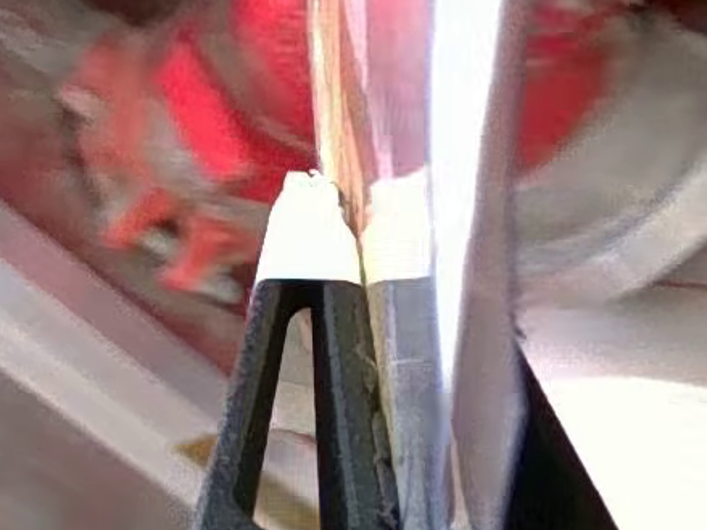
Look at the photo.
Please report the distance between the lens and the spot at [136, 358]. 39.8 cm.
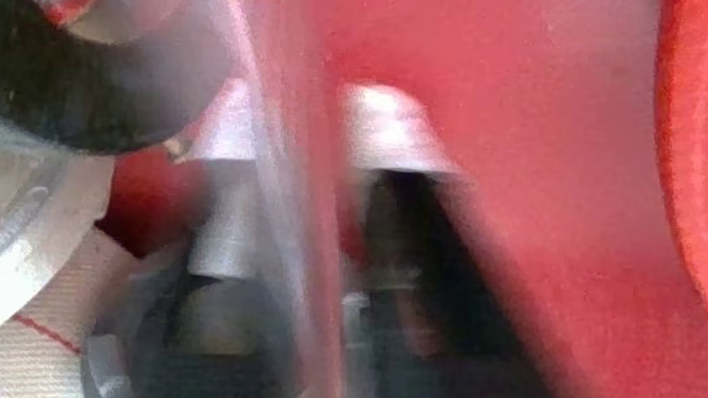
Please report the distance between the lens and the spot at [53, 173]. 19.7 cm.
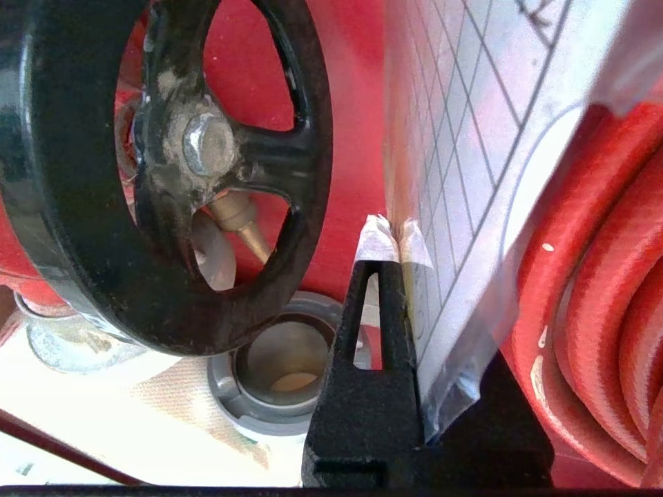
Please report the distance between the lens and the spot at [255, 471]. 31.2 cm.
